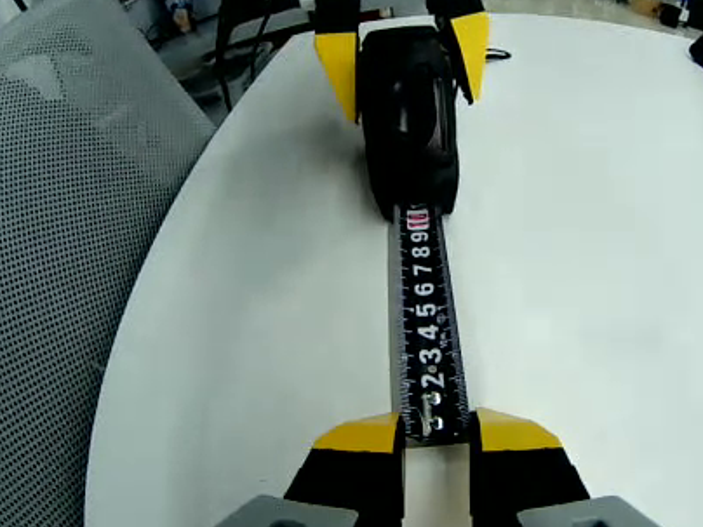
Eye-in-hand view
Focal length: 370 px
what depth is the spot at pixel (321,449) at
I'd estimate 84 mm.

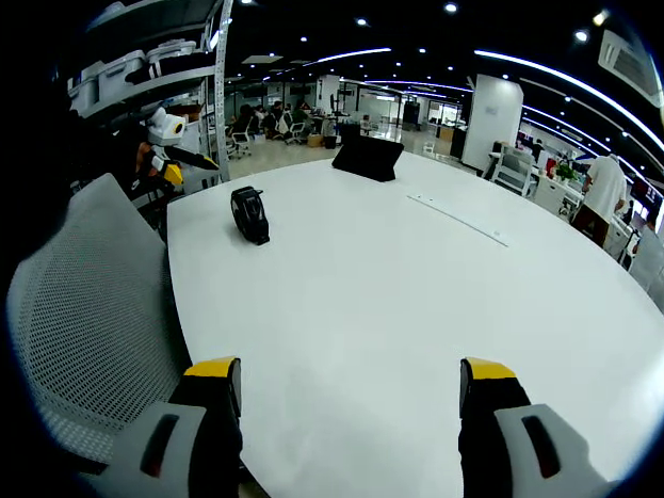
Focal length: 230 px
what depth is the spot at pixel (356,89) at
I'd estimate 5260 mm.

